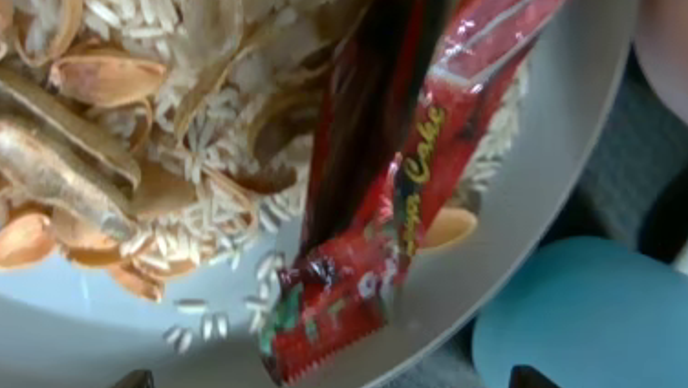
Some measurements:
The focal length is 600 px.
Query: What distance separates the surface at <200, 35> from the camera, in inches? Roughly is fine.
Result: About 4 inches
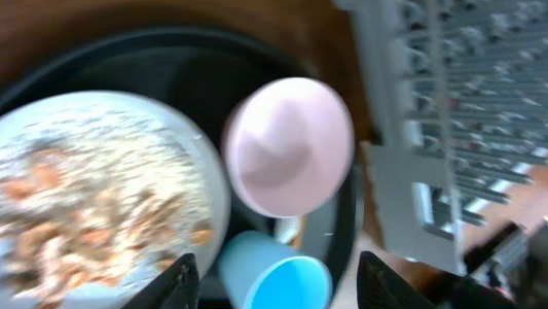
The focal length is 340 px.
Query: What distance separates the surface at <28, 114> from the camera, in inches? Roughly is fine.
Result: About 9 inches
